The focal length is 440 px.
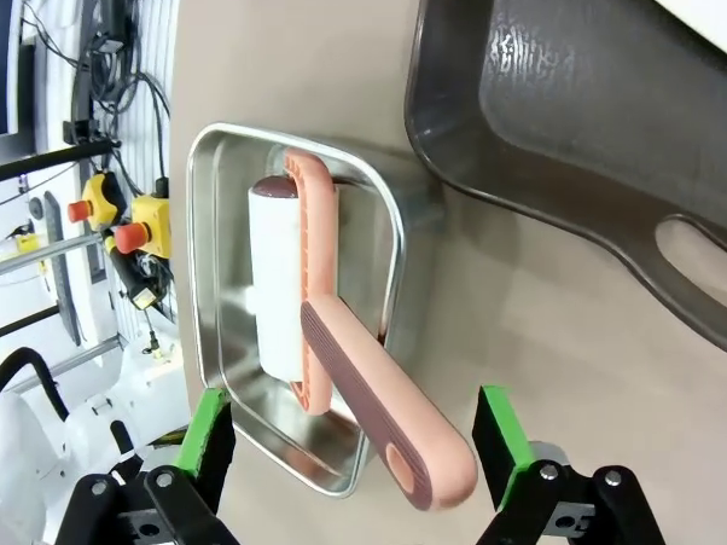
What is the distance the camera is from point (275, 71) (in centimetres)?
22.8

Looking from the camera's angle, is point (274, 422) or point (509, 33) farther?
point (274, 422)

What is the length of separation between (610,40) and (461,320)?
141mm

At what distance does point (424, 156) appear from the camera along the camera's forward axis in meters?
0.16

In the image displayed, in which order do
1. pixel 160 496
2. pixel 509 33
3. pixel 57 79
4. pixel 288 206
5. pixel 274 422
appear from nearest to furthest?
pixel 160 496
pixel 509 33
pixel 288 206
pixel 274 422
pixel 57 79

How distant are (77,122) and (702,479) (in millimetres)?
963

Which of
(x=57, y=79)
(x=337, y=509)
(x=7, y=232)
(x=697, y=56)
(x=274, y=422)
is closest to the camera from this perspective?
(x=697, y=56)

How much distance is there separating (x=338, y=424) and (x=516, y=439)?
175 mm

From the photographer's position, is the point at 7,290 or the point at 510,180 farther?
the point at 7,290

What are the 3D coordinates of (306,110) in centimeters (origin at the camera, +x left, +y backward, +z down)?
(3.1, -22.4, -8.7)

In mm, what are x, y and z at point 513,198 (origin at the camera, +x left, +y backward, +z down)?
(-53, -147, -26)

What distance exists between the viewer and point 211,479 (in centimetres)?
10.5

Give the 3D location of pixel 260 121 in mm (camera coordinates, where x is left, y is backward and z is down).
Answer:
(61, -246, -90)

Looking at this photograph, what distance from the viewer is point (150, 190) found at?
62.6cm

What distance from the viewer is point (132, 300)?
2.070ft

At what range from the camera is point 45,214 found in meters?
0.96

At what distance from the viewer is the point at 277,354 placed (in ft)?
0.73

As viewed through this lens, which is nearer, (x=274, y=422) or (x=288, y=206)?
(x=288, y=206)

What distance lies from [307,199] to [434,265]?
0.223 feet

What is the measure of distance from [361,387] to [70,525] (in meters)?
0.10

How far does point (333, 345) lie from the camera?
0.16 meters

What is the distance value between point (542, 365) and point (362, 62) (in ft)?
0.54

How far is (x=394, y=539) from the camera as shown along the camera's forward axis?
0.29 meters
